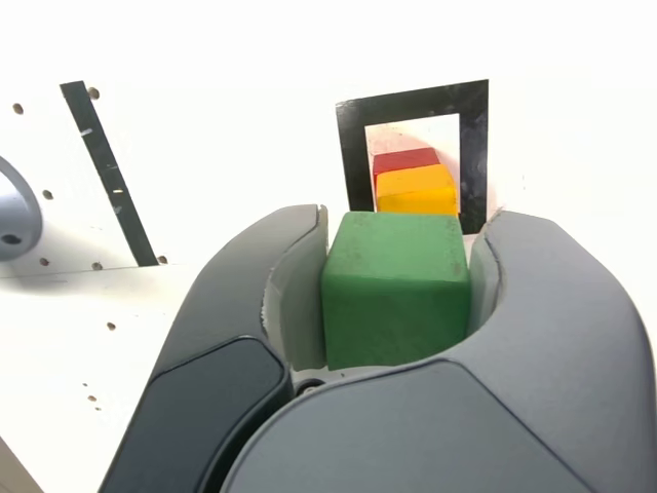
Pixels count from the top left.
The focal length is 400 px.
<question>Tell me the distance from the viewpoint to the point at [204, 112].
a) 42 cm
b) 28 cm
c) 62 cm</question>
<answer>b)</answer>
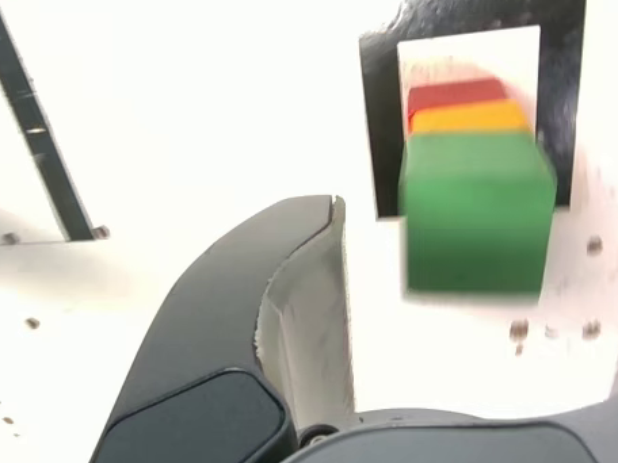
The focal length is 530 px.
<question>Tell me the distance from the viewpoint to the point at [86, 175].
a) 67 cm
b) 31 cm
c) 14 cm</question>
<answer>b)</answer>
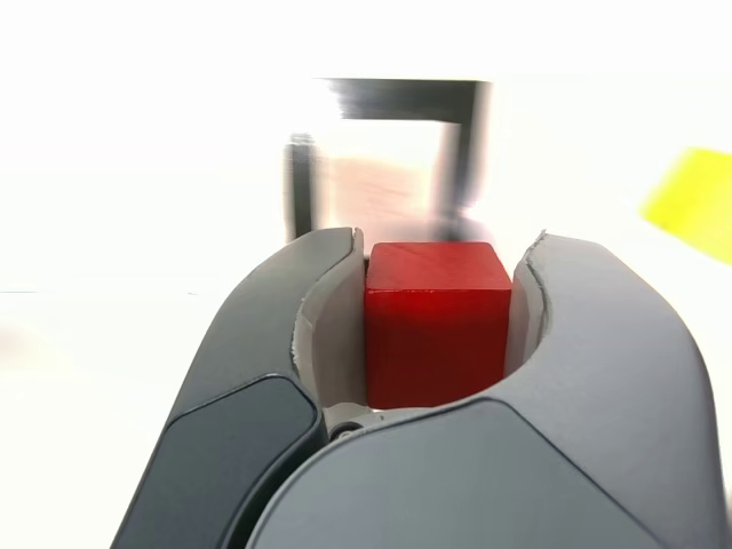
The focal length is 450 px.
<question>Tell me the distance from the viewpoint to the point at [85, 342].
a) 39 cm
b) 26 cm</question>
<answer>b)</answer>
